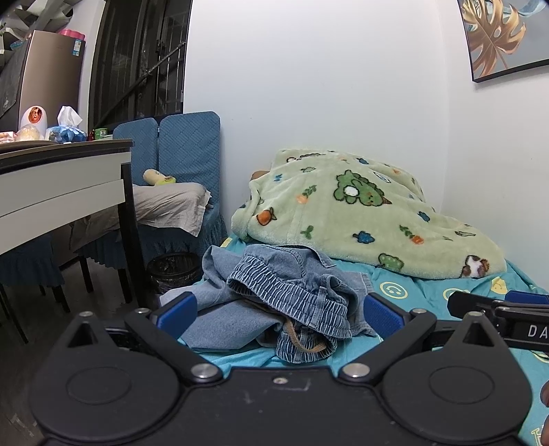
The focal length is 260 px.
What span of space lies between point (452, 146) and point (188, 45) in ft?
5.029

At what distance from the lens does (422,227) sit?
0.688 m

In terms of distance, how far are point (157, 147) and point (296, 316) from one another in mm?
1209

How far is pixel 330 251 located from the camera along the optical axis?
2.177ft

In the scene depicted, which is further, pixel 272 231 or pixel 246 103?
pixel 246 103

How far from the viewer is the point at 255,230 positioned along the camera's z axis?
735mm

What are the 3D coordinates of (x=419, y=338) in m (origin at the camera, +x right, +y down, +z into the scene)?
(0.049, 0.039, 0.070)

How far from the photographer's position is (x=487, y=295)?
1.467 feet

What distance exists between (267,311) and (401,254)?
1.447ft

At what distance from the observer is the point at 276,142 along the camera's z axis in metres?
1.234

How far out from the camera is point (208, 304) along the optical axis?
35.9 cm

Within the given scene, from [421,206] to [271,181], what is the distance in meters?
0.544

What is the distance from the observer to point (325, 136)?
119.7 cm

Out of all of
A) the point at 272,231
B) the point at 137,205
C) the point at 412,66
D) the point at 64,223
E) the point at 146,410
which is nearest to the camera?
the point at 146,410

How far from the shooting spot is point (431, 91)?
1.044m

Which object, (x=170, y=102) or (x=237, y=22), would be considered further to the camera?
(x=170, y=102)

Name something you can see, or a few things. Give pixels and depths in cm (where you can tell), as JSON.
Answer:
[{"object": "dark bin", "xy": [174, 270]}, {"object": "white table", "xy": [60, 177]}, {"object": "teal bed sheet", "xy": [430, 291], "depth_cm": 52.9}, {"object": "green fleece blanket", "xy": [361, 212], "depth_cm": 71.6}]

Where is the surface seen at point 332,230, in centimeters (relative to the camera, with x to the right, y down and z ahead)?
(15.9, 2.1, 68.9)
